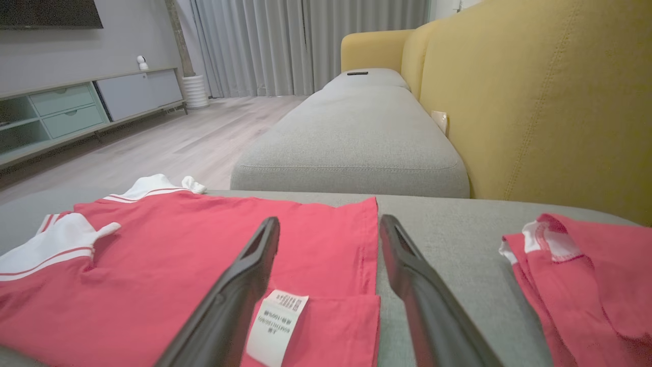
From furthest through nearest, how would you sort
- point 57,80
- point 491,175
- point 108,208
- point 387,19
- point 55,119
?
point 387,19 → point 57,80 → point 55,119 → point 491,175 → point 108,208

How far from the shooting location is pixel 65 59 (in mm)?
1896

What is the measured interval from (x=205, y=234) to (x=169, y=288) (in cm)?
7.8

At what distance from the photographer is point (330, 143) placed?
597 millimetres

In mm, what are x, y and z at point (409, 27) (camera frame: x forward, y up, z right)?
(3011, 2158, 1019)

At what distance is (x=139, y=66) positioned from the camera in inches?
101.86

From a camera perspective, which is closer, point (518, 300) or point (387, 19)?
point (518, 300)

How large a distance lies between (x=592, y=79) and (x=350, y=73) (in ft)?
5.768

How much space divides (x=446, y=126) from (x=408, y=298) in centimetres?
82.3

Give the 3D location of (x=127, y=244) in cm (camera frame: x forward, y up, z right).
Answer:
(27.0, -4.5, -21.9)

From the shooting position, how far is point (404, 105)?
90.8 cm

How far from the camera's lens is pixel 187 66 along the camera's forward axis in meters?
3.065

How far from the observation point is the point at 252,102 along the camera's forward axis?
3.318m

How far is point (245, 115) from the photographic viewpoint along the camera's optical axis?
2.611 metres

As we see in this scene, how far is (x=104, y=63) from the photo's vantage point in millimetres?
2217

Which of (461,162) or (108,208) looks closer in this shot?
(108,208)

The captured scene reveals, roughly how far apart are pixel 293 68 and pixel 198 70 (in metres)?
1.328
